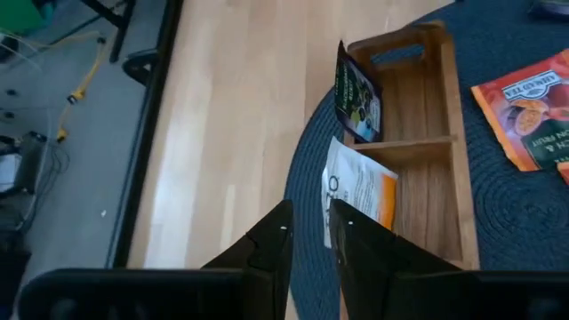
Which side of the image, right or left, is nearer to the wooden tray at (421,149)? -> right
If a tag for the gripper must sit beside it facing away from the orange tea sachet at (522,99), should it go on the gripper's left or right side? -> left
